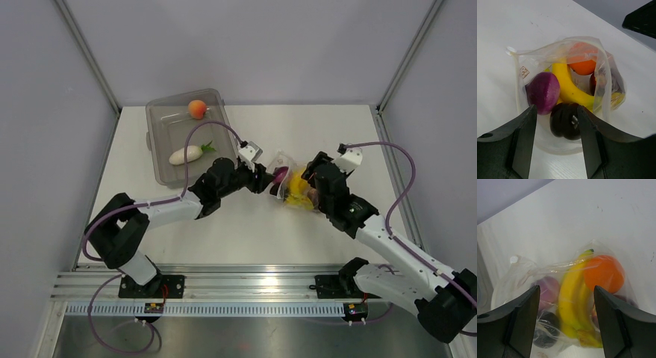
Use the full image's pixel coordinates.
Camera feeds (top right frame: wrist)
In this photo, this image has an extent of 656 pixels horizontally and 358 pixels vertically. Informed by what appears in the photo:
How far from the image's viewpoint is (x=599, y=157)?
7.5cm

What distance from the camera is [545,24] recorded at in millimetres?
462

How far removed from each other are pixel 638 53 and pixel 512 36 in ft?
1.33

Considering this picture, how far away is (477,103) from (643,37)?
58.3 cm

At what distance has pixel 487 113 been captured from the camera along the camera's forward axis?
285 millimetres

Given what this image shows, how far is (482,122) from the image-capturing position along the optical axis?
0.28 metres

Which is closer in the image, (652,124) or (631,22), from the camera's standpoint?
(631,22)

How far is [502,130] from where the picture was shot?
0.08m

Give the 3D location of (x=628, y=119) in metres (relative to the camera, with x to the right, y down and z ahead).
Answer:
(0.150, 0.073, 0.355)

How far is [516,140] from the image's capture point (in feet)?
0.25

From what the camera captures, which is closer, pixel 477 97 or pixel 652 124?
pixel 477 97

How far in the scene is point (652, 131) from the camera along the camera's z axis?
353 mm

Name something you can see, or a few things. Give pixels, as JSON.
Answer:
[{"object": "bag", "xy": [600, 78]}, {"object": "orange", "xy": [584, 64]}]

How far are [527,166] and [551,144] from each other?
0.19 meters

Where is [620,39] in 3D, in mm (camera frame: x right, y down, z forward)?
(186, -172, 509)

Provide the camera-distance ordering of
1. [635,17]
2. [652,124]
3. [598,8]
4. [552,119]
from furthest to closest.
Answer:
[598,8] → [652,124] → [552,119] → [635,17]

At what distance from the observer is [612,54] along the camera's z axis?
46.0 centimetres

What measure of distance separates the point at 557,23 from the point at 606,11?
9.14 inches
